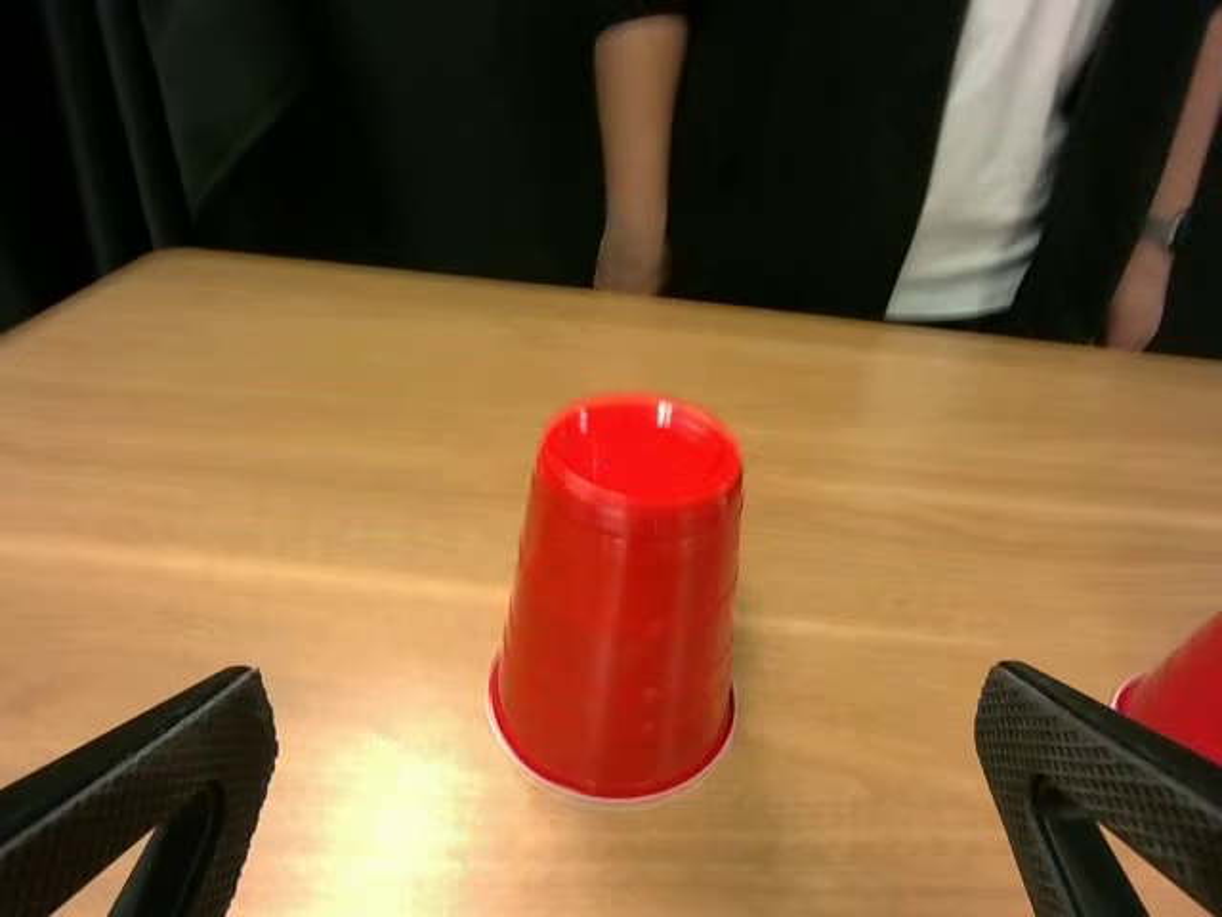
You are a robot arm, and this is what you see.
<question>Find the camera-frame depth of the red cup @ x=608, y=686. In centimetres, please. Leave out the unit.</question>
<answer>22.8</answer>
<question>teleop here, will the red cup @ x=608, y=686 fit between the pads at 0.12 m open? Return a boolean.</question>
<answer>true</answer>
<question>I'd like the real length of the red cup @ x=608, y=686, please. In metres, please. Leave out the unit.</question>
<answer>0.135</answer>
